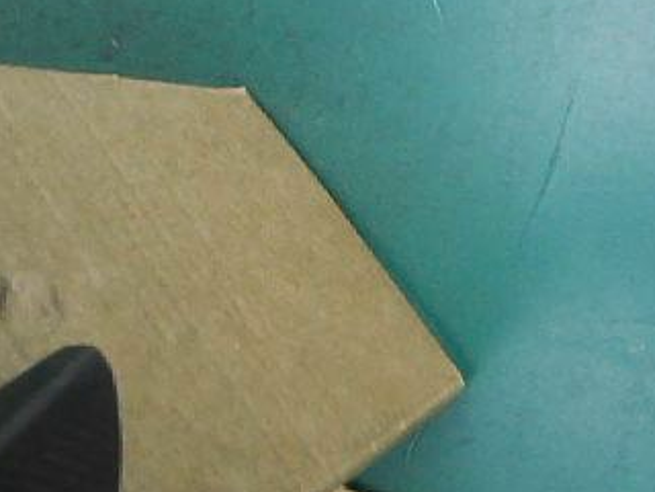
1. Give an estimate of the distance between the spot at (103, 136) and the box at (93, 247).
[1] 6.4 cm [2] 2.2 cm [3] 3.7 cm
3
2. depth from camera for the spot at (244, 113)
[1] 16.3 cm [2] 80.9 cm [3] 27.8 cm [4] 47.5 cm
3
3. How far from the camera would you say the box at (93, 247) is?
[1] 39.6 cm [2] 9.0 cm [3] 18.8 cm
3
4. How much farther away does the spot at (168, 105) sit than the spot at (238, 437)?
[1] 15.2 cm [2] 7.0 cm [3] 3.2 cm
2
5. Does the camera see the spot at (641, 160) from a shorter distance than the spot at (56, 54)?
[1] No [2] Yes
2
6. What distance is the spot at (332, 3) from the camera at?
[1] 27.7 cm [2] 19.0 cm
1
